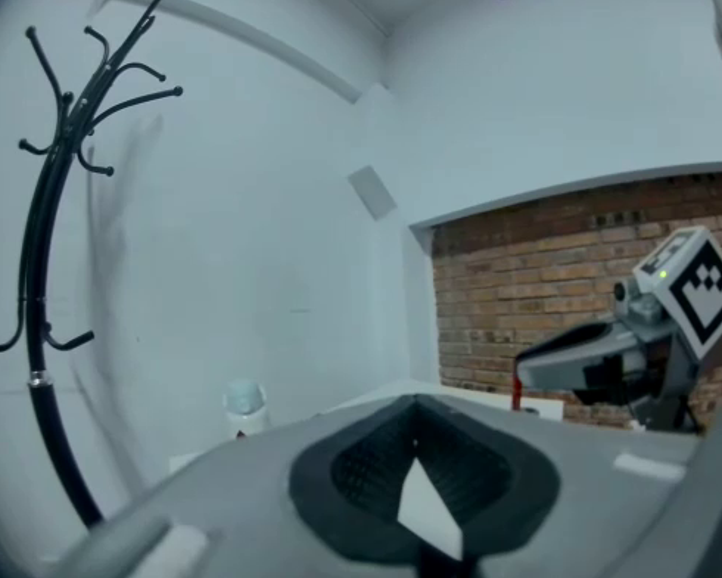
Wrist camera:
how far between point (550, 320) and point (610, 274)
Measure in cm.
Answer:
26.8 centimeters
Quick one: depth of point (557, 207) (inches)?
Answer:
22.8 inches
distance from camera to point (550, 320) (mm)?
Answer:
604 millimeters
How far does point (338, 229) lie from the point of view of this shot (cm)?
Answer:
85.6 centimeters
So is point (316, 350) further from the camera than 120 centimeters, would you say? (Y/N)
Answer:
N
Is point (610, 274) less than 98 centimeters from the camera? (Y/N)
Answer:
Y
